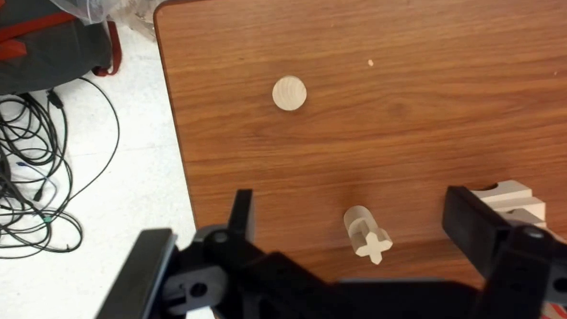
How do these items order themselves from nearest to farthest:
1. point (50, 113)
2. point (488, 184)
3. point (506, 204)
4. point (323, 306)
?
1. point (323, 306)
2. point (506, 204)
3. point (488, 184)
4. point (50, 113)

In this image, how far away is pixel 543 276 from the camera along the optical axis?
0.287 feet

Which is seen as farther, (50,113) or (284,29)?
(50,113)

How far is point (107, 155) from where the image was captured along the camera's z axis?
1.156 meters

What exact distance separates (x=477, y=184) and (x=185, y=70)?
0.996 feet

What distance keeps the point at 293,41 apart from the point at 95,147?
40.98 inches

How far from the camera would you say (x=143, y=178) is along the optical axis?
1.168 metres

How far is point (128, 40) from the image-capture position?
105.8 centimetres

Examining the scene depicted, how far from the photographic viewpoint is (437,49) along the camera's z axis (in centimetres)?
31.1

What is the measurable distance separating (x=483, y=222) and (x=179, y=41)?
0.287 metres

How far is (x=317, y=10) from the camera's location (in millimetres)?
307

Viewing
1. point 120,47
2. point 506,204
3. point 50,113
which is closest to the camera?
point 506,204

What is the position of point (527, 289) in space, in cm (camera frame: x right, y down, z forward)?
(5.9, 3.1, 8.3)

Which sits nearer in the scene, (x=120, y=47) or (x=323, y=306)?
(x=323, y=306)

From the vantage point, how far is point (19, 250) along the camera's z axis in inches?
49.55

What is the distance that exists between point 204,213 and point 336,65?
19.9 cm

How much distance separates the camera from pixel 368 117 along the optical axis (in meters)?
0.333

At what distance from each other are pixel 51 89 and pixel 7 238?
56.4 cm

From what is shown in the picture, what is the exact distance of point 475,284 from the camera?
371mm

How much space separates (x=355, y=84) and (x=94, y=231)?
1200mm

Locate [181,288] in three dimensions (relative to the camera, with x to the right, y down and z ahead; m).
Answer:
(-0.032, 0.041, 0.111)

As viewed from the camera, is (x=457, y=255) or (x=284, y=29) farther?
(x=457, y=255)

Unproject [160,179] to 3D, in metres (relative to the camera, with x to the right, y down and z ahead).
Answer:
(-0.402, 0.066, 1.164)
